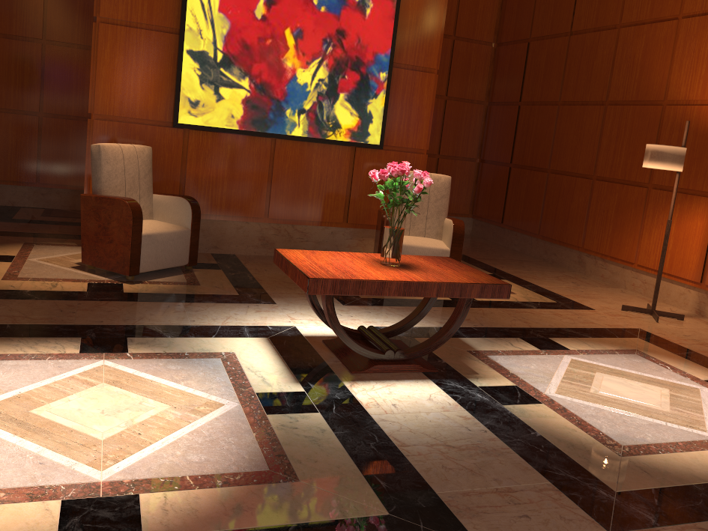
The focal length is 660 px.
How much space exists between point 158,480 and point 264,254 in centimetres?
414

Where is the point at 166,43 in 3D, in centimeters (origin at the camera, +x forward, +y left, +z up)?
(561, 161, 192)

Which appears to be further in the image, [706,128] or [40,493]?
[706,128]

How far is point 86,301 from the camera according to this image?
4254mm

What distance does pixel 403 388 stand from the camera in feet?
11.3

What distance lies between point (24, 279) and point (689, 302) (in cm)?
554

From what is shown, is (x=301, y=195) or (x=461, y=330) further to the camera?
(x=301, y=195)

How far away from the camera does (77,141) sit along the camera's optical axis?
754cm

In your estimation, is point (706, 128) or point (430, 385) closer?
point (430, 385)

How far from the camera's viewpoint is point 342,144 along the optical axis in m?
6.28

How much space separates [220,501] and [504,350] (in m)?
2.49

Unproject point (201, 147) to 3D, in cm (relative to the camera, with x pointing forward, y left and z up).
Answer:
(590, 137, 106)

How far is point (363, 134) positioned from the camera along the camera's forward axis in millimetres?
6336

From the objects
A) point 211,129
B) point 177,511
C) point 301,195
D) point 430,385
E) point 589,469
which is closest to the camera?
point 177,511

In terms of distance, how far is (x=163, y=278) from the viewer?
5.04 metres

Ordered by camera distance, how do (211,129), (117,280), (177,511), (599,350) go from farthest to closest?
(211,129)
(117,280)
(599,350)
(177,511)

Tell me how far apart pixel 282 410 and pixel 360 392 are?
47 cm

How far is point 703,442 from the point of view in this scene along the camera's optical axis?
126 inches

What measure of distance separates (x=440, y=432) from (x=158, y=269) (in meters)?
3.12

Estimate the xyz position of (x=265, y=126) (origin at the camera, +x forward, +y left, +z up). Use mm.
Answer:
(5999, 808, 1267)

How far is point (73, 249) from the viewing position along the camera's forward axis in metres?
5.67

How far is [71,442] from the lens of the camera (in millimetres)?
2496

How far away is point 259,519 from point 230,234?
428cm
